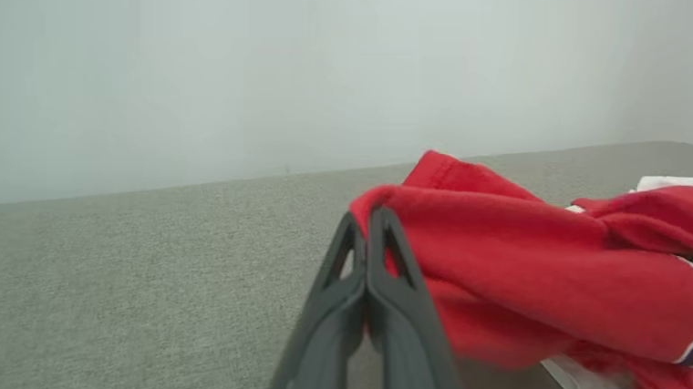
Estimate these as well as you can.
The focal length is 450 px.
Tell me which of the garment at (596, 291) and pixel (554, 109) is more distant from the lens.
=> Pixel (554, 109).
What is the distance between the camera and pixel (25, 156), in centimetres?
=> 43.8 centimetres.
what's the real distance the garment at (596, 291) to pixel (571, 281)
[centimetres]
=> 1.1 centimetres.
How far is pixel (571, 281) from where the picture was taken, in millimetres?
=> 132 millimetres.
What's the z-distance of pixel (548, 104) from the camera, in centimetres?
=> 61.7 centimetres.
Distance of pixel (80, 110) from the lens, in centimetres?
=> 43.6 centimetres.
